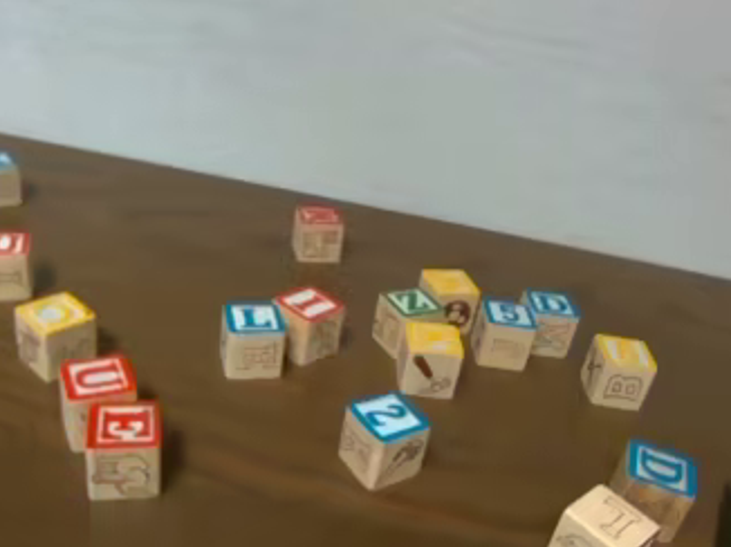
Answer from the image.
Prompt: Which horizontal direction in the frame leads the cube @ (54,321) to the pale block @ (617,368)?
(A) right
(B) left
Response: (A) right

Prompt: Is the width of the pale block @ (617,368) smaller than 6 cm?
(A) Yes
(B) No
Response: (A) Yes

